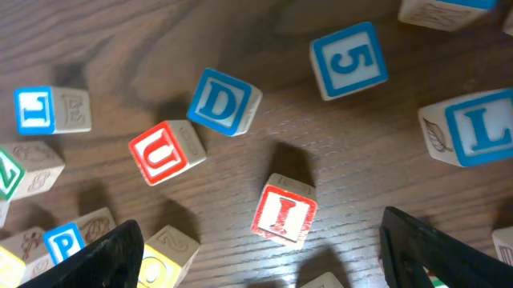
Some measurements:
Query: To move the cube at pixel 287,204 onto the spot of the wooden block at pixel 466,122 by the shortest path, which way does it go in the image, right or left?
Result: Right.
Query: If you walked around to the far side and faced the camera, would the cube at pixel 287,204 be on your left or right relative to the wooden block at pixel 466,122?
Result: Right.
